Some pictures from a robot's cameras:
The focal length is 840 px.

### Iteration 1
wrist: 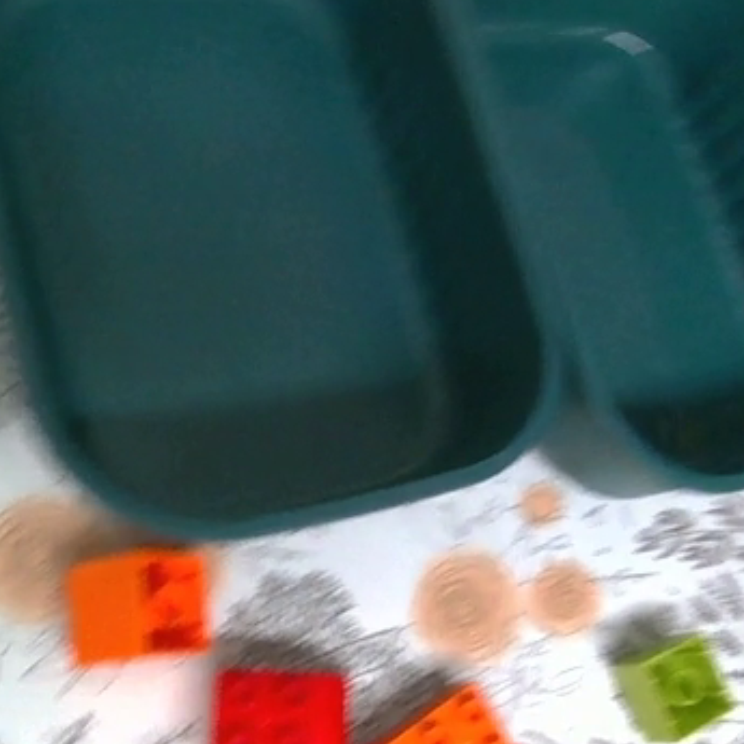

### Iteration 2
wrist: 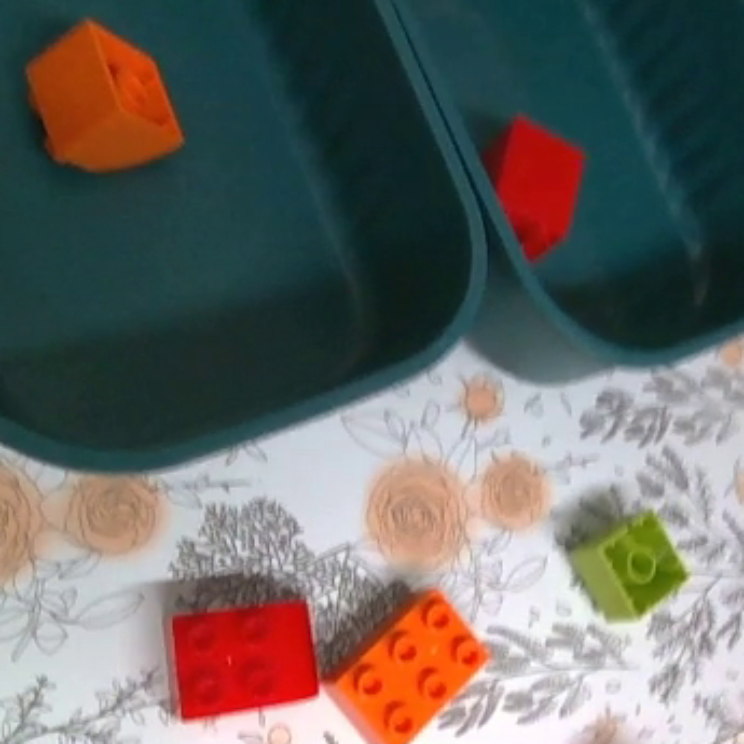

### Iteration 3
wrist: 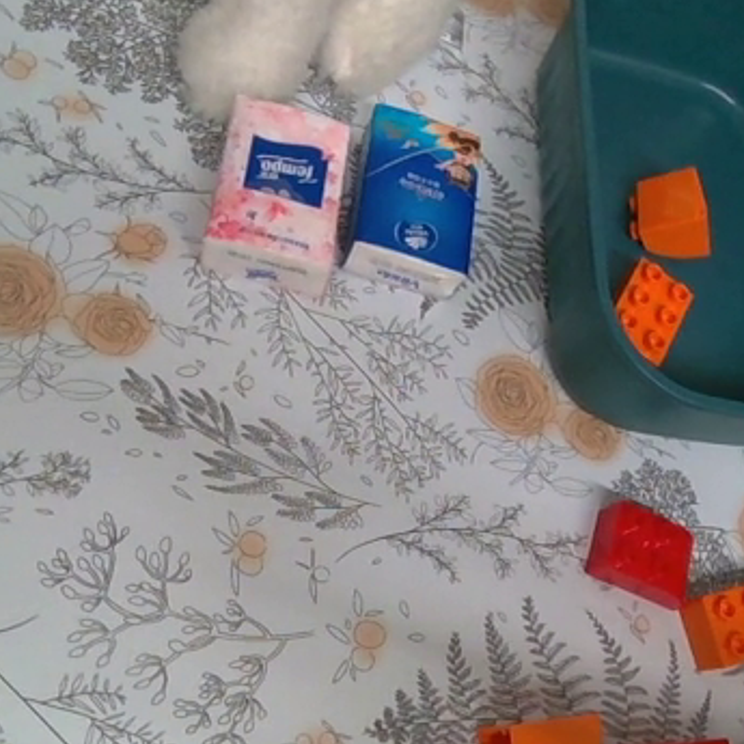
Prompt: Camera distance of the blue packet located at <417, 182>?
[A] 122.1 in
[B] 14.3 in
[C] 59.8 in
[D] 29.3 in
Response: B

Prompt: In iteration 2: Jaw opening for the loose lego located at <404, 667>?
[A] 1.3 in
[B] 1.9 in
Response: A

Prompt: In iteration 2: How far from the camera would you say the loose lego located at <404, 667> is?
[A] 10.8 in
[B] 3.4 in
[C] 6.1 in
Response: A

